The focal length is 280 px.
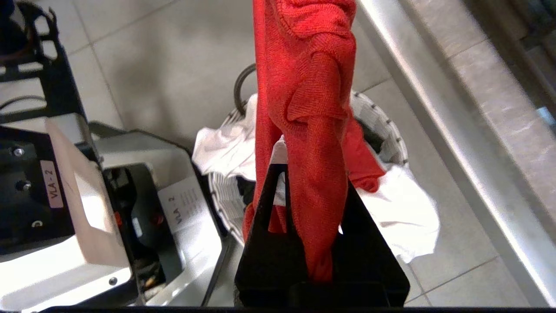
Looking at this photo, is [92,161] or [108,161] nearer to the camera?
[92,161]

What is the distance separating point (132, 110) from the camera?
2.967 feet

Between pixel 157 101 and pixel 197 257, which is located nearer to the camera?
pixel 197 257

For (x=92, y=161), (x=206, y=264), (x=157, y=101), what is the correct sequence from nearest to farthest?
1. (x=92, y=161)
2. (x=206, y=264)
3. (x=157, y=101)

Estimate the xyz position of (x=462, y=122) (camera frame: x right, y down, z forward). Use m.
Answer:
(0.436, -0.084, 0.660)

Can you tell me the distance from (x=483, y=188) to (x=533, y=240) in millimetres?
146

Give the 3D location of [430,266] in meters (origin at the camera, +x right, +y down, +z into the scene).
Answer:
(0.419, 0.299, 0.771)

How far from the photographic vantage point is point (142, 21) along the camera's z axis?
0.945 m

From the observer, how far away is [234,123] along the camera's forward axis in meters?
0.549

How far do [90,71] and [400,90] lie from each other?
1000mm

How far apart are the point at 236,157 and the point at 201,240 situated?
0.214 meters

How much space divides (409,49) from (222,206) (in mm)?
616

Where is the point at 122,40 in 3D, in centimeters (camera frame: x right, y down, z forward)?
(-52.3, -39.4, 94.2)

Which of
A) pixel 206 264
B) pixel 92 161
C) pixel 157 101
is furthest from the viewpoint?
pixel 157 101

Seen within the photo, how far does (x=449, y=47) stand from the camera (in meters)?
0.574

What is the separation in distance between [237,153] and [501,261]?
30.29 inches

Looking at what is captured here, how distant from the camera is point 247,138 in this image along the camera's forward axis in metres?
0.522

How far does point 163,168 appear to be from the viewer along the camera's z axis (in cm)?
62.9

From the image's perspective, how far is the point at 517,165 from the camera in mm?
536

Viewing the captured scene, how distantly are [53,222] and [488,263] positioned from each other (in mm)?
946

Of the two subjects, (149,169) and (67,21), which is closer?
(149,169)

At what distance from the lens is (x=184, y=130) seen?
0.878m

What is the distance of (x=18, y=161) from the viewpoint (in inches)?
8.38
